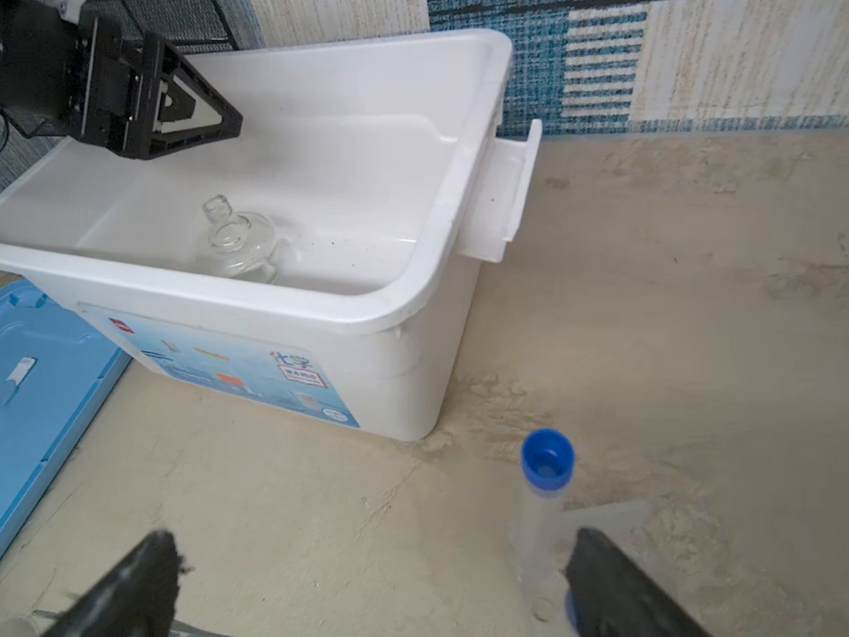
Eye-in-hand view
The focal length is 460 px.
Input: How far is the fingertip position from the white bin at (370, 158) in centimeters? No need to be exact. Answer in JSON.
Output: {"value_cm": 34}
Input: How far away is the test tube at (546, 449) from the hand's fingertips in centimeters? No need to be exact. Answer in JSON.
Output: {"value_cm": 7}
